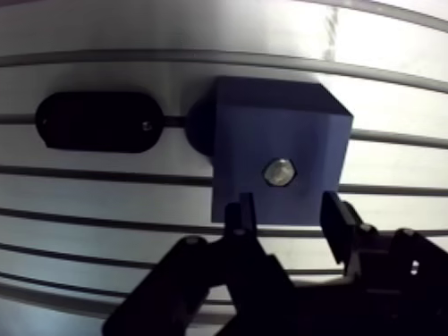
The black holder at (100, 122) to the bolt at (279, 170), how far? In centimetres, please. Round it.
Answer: Roughly 13 centimetres in a straight line.
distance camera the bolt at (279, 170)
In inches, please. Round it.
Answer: I'd estimate 8 inches.
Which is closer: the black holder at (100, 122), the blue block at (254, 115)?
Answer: The blue block is nearer the lens.
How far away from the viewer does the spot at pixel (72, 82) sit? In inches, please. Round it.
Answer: Looks like 9 inches.
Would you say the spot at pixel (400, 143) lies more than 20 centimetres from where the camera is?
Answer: yes
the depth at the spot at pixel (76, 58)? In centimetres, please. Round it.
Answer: Looks like 23 centimetres.
